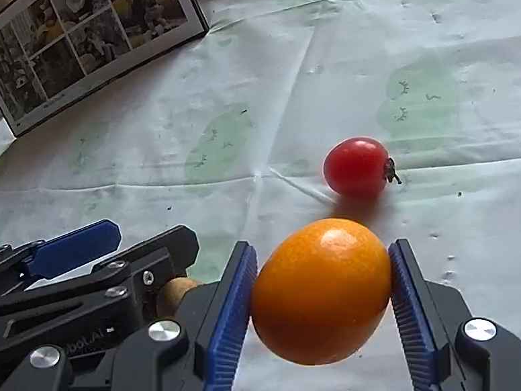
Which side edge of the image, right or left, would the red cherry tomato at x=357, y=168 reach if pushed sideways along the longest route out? left
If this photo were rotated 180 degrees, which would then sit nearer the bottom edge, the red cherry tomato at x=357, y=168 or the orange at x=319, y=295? the red cherry tomato
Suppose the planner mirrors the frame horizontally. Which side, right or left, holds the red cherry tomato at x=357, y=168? left
